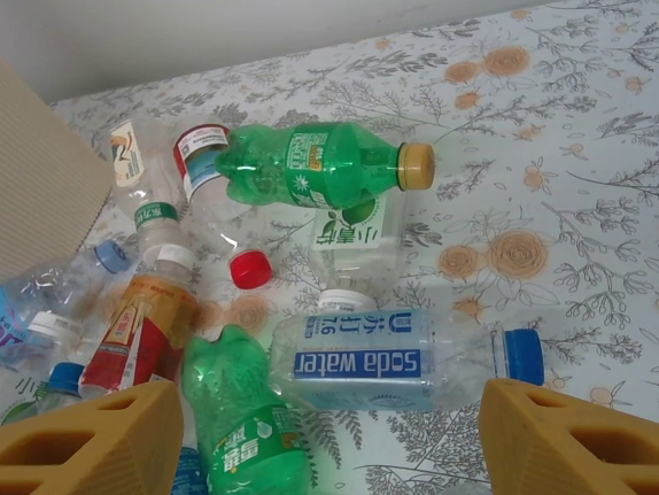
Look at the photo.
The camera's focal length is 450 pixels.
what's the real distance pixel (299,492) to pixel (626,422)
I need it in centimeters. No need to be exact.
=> 23 cm
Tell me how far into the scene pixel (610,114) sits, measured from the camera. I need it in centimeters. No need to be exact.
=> 35 cm
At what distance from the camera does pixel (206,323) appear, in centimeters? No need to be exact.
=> 39 cm
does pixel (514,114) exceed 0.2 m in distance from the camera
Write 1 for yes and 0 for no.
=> 1
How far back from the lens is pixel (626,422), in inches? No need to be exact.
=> 3 in
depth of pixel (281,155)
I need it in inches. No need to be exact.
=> 12 in
